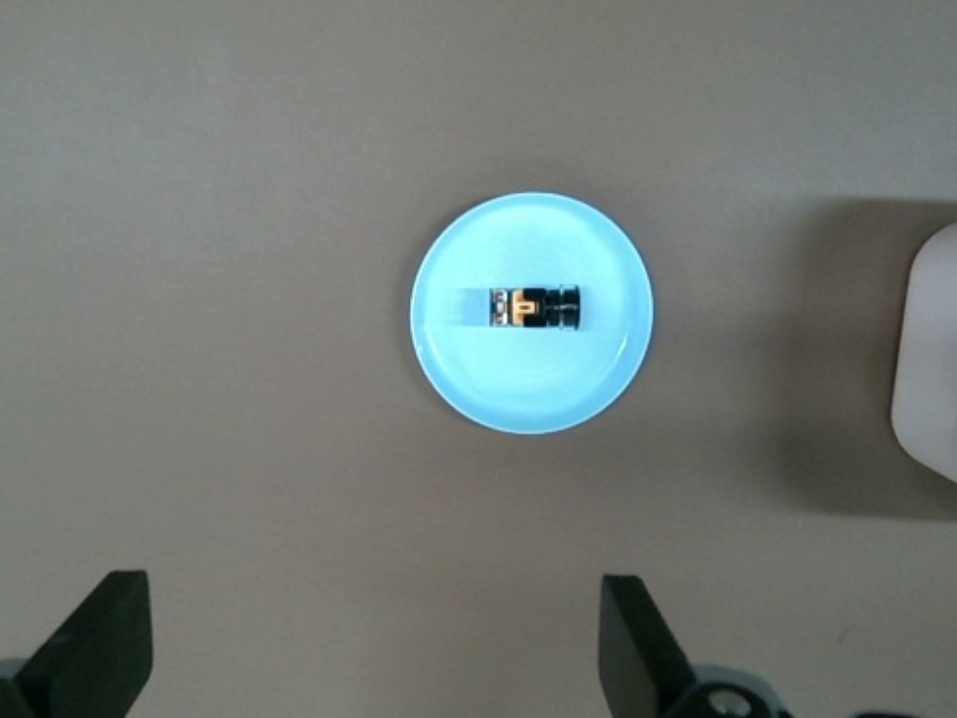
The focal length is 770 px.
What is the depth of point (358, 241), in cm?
59.8
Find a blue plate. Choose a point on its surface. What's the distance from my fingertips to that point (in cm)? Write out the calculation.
Where the fingertips would meet: at (374, 617), depth ≈ 16.4 cm
Blue plate: at (515, 379), depth ≈ 60.9 cm
Ahead = object depth - fingertip depth = 60.9 - 16.4 = 44.5 cm
Right of the fingertips ≈ 8.4 cm
Down from the fingertips ≈ -2.1 cm
Total distance = √(ahead² + right² + down²) = √(44.5² + 8.4² + (-2.1)²) = 45.3 cm
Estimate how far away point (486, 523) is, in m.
0.627
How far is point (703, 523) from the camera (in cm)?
63.0
